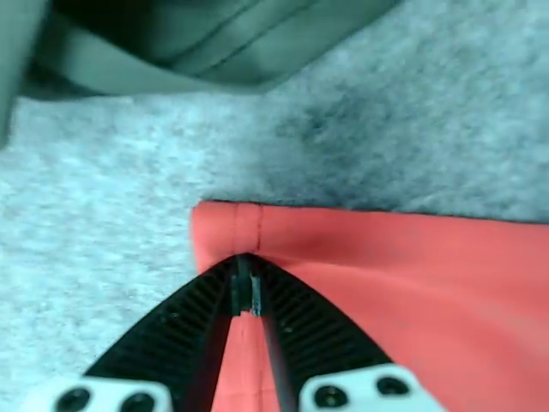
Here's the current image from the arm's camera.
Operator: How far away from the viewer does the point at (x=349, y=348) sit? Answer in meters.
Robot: 0.088m.
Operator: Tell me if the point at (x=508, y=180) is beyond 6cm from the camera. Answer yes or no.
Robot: Yes.
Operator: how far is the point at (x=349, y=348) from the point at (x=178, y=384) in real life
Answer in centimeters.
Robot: 3.8cm.
